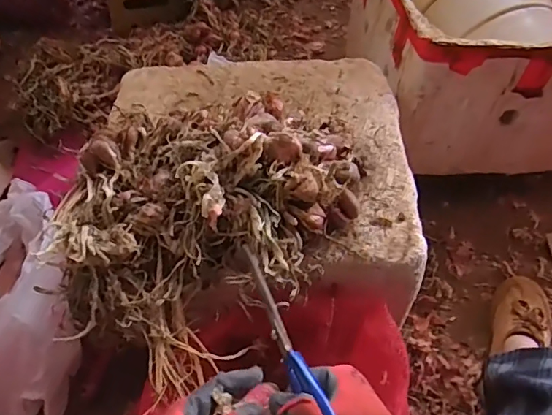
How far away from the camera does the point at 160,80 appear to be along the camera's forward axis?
799mm

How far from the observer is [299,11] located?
4.899 feet

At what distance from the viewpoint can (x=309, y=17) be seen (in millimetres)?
1476

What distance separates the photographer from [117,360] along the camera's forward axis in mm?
810

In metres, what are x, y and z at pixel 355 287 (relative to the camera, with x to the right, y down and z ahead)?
(0.104, 0.105, 0.609)

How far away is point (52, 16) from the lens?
1.51 m

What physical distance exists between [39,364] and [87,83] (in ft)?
2.23

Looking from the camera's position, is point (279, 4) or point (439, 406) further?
point (279, 4)

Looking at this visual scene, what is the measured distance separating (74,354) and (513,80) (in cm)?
86.1

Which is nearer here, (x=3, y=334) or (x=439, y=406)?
(x=3, y=334)

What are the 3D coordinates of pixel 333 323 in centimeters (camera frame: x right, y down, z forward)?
(7.6, 15.3, 61.5)

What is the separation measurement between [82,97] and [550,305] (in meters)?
1.08

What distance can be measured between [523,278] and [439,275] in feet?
0.49

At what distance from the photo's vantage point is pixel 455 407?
2.484 ft

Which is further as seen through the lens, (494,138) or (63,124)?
(63,124)

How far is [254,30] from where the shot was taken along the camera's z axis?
124.2 cm

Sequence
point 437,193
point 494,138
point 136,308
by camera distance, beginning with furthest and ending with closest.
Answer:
point 437,193
point 494,138
point 136,308

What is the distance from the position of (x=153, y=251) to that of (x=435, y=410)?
52.7cm

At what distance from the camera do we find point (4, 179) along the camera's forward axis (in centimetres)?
99.5

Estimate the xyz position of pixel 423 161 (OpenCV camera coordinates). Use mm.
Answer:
(291, -92, 920)

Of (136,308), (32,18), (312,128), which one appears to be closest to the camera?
(136,308)

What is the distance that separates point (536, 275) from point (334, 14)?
1.00 m

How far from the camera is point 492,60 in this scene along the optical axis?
0.75 m
